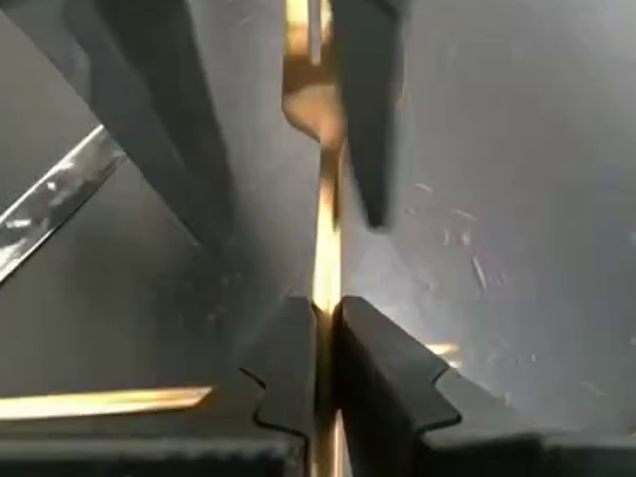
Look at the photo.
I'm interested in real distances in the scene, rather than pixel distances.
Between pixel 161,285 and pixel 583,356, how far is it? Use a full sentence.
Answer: The estimated distance from pixel 161,285 to pixel 583,356 is 6 inches.
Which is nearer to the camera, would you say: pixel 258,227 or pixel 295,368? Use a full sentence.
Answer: Of pixel 258,227 and pixel 295,368, the one in front from the camera's view is pixel 295,368.
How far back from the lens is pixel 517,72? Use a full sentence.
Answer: Pixel 517,72 is at a depth of 9 inches.
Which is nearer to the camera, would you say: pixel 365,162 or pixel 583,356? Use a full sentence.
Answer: Out of pixel 365,162 and pixel 583,356, closest to the camera is pixel 365,162.
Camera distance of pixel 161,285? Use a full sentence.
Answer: Pixel 161,285 sits 7 inches from the camera.
